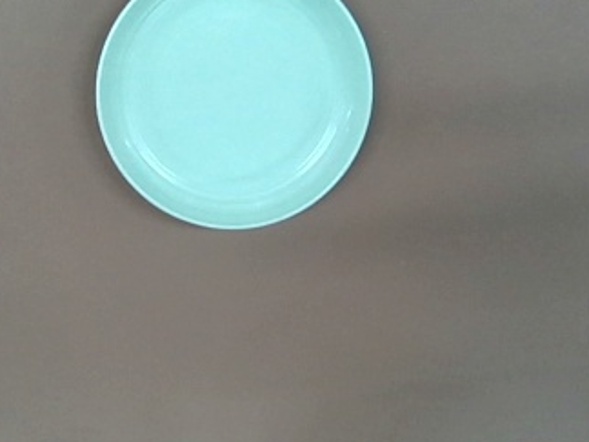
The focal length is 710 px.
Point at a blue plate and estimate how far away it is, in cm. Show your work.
Pixel: (235, 64)
Edge pixels: (97, 90), (371, 90)
Apparent span = 371 − 97 = 274 px
Actual span ≈ 19.8 cm
Distance = focal length × actual span / apparent span = 710 × 19.8 / 274 = 51.3 cm
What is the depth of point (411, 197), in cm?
55.9
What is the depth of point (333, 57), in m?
0.51
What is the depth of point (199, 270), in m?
0.57
